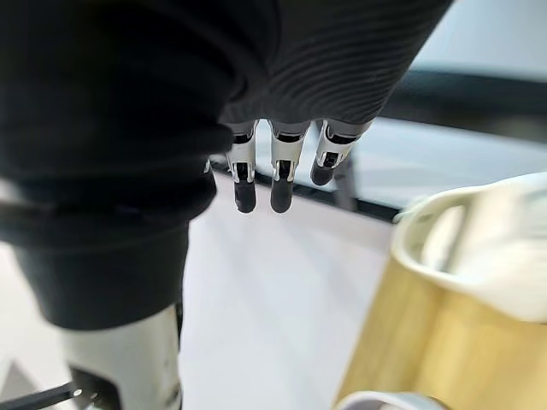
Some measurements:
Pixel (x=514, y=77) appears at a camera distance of 6 inches.
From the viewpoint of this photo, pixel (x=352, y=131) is 4 inches away.
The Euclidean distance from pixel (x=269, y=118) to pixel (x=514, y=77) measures 7 inches.
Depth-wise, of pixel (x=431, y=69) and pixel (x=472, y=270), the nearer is pixel (x=472, y=270).
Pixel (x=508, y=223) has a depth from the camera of 5 inches.
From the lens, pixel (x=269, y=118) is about 3 inches away.
